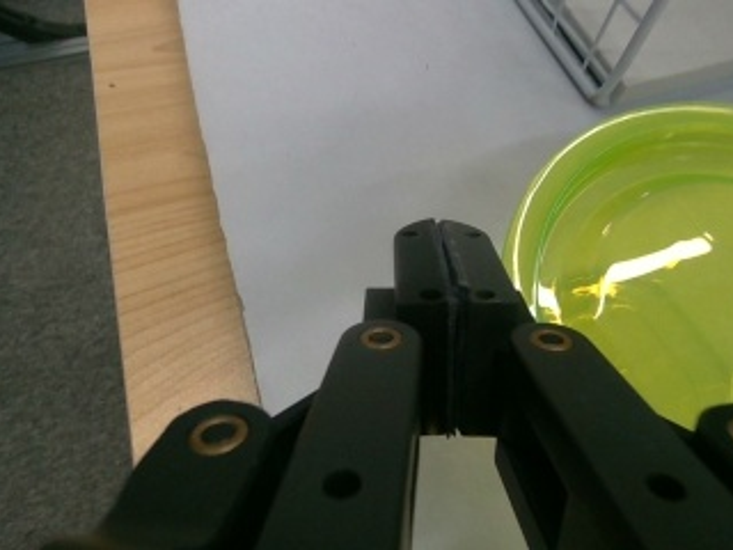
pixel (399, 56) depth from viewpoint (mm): 197
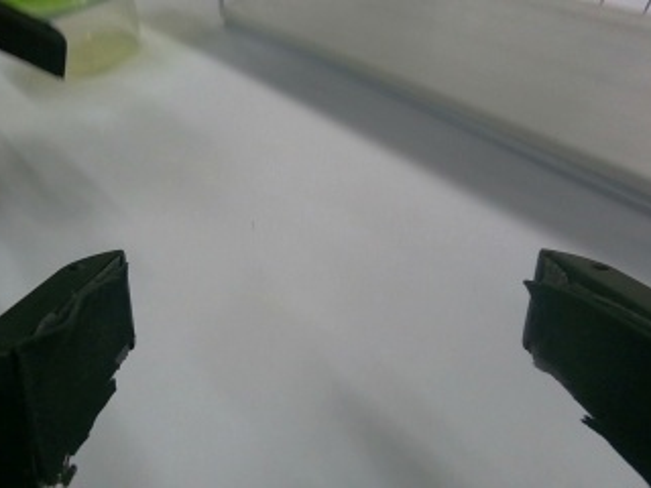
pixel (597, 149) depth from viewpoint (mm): 219
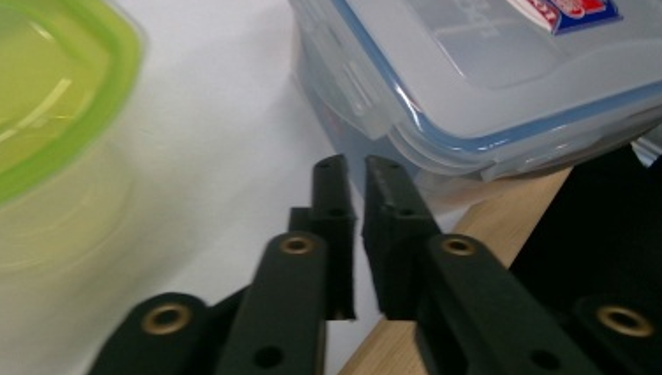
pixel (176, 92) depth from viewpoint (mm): 188
